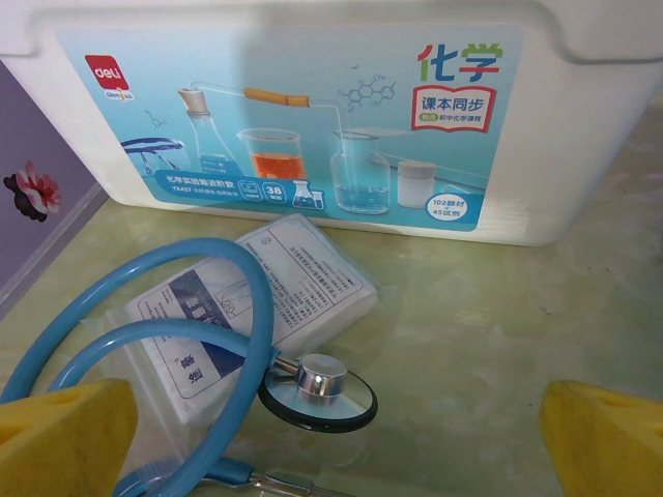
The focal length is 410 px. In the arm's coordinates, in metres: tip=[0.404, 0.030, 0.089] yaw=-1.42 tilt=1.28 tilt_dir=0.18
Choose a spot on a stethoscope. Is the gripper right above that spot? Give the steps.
Stethoscope: at (312, 392)
Spot straight below the gripper: (351, 471)
Offset right in the image ≈ -0.013 m
Offset up in the image ≈ 0.020 m
Image right, in the arm's axes = (cos(yaw), sin(yaw)) = (cos(-1.42), sin(-1.42)) = (0.150, -0.989)
Image up, in the arm's axes = (-sin(yaw), cos(yaw)) = (0.989, 0.150)
Move = offset right × image right + offset up × image up = -0.013 × (0.150, -0.989) + 0.020 × (0.989, 0.150) = (0.018, 0.016) m
Goal = tip + move = (0.404, 0.030) + (0.018, 0.016) = (0.422, 0.046) m
Distance to move = √(0.018² + 0.016²) = 0.024 m
Lined up (within 0.02 m)? 0.024 ≥ 0.02, so no
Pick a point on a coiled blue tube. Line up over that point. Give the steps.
Coiled blue tube: at (184, 478)
Spot straight below the gripper: (351, 471)
Offset right in the image ≈ -0.054 m
Offset up in the image ≈ -0.008 m
Image right, in the arm's axes = (cos(yaw), sin(yaw)) = (cos(-1.42), sin(-1.42)) = (0.150, -0.989)
Image up, in the arm's axes = (-sin(yaw), cos(yaw)) = (0.989, 0.150)
Move = offset right × image right + offset up × image up = -0.054 × (0.150, -0.989) + (-0.008) × (0.989, 0.150) = (-0.016, 0.052) m
Goal = tip + move = (0.404, 0.030) + (-0.016, 0.052) = (0.388, 0.082) m
Distance to move = √((-0.016)² + 0.052²) = 0.054 m
Lined up already (within 0.02 m)? 0.054 ≥ 0.02, so no
